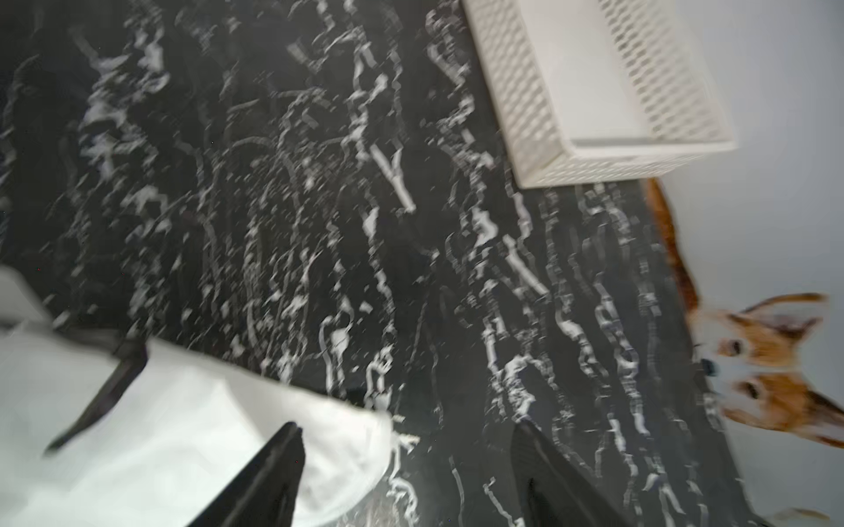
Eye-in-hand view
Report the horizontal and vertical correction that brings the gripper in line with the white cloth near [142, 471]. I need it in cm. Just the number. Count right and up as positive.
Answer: -17.5, -10.9
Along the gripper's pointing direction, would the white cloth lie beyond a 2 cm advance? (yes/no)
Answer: yes
